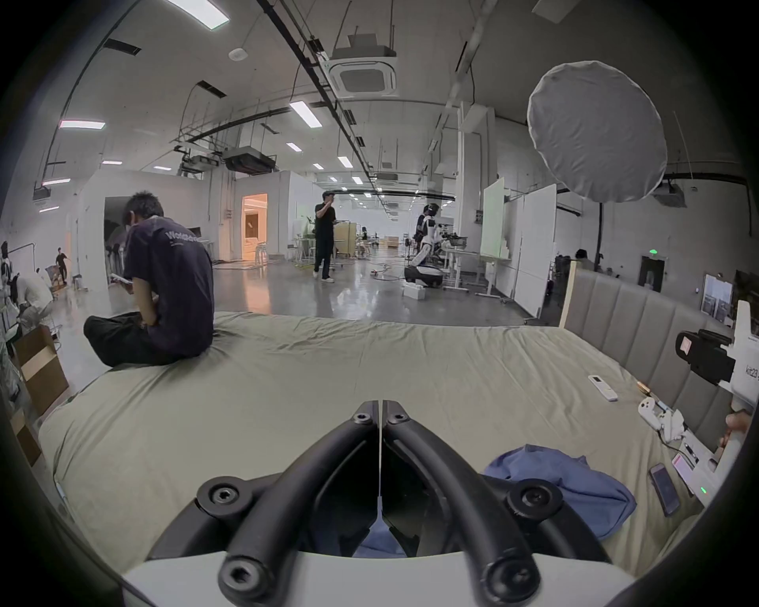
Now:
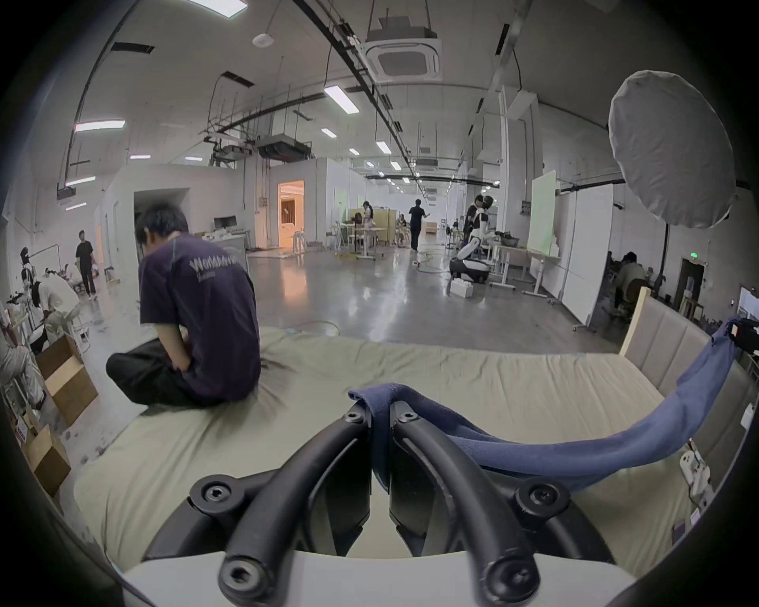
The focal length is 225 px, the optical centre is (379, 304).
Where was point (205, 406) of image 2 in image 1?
[165, 363]
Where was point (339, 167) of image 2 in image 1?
[302, 181]
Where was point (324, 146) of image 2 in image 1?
[288, 160]
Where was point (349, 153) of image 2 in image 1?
[313, 168]
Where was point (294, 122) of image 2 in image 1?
[261, 135]
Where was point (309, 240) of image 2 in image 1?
[271, 253]
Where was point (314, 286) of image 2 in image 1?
[275, 295]
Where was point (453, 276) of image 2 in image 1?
[408, 282]
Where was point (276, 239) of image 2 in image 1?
[239, 251]
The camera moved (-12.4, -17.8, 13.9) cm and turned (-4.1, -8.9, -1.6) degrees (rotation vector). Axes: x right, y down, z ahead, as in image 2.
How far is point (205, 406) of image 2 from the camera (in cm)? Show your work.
Same point in image 1: (165, 363)
Lens distortion: too large to triangulate
Estimated depth ≈ 50.9 cm
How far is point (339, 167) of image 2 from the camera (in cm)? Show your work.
Same point in image 1: (302, 181)
Lens distortion: too large to triangulate
Estimated depth ≈ 626.4 cm
